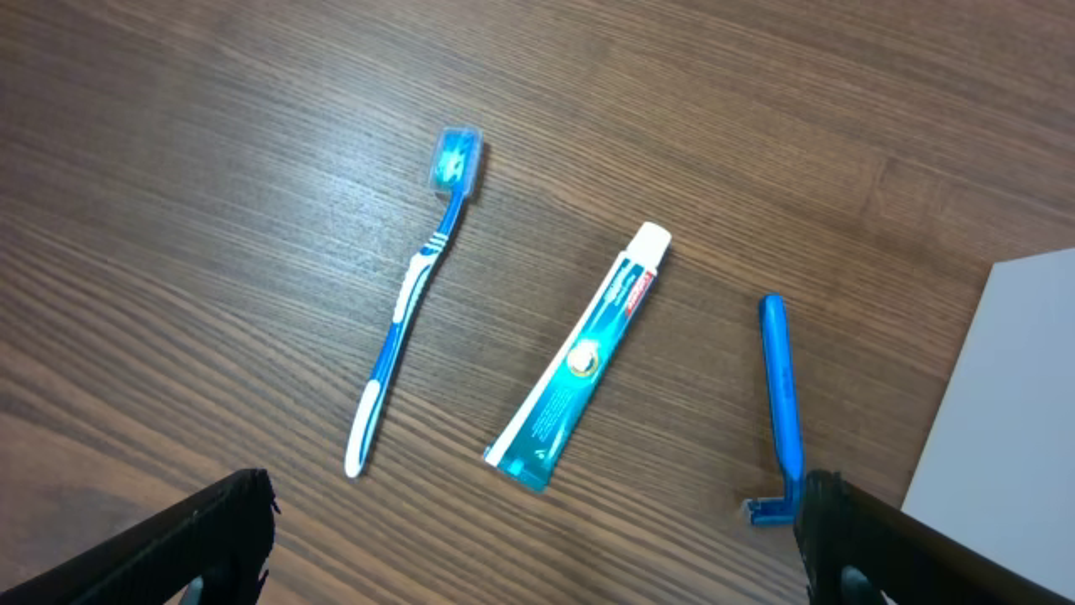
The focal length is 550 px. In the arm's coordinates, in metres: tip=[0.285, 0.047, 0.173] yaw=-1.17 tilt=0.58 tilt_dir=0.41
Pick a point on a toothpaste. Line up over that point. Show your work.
Toothpaste: at (524, 451)
Where the gripper would land: (537, 417)
Offset right in the picture ≈ -0.006 m
Offset up in the picture ≈ -0.017 m
Picture right, in the arm's axes = (cos(yaw), sin(yaw)) = (cos(-1.17), sin(-1.17)) = (0.390, -0.921)
Picture up, in the arm's axes = (-sin(yaw), cos(yaw)) = (0.921, 0.390)
Move = offset right × picture right + offset up × picture up = -0.006 × (0.390, -0.921) + (-0.017) × (0.921, 0.390) = (-0.018, -0.001) m
New position = tip + move = (0.285, 0.047) + (-0.018, -0.001) = (0.267, 0.046) m
Distance to move = √((-0.018)² + (-0.001)²) = 0.018 m
Lined up to begin with (within 0.02 m)? 0.018 < 0.02, so yes
